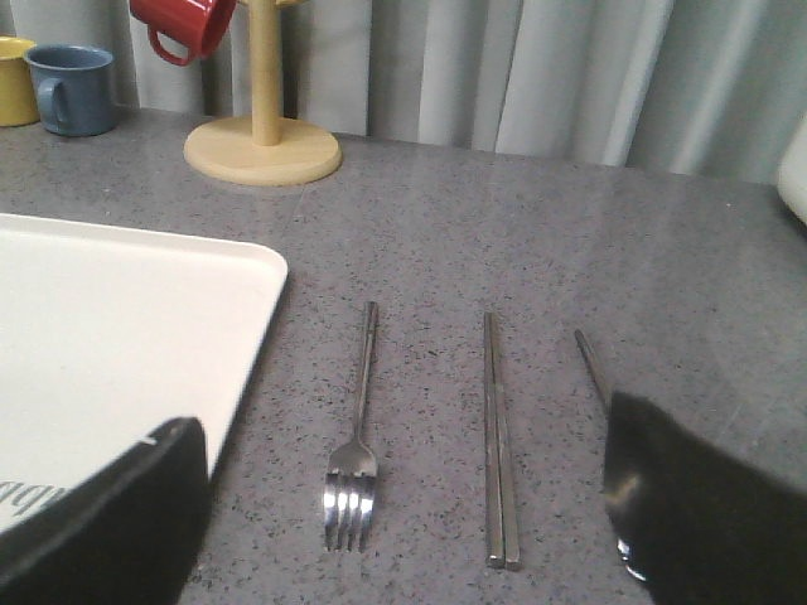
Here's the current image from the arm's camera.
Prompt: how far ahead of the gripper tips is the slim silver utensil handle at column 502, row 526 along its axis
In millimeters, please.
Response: 135 mm

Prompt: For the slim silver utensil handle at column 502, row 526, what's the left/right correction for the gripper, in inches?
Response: Right: 1.7 in

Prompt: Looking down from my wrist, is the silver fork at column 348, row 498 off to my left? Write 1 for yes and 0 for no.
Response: 1

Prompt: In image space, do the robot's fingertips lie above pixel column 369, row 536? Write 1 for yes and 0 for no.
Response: 1

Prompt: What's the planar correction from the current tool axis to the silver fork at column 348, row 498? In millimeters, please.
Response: Left: 28 mm, down: 126 mm

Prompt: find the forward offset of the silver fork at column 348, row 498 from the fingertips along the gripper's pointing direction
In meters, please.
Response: 0.143 m

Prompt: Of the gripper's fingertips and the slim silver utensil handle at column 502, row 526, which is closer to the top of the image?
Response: The gripper's fingertips

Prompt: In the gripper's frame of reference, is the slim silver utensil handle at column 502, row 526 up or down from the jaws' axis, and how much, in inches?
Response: Down: 5.3 in

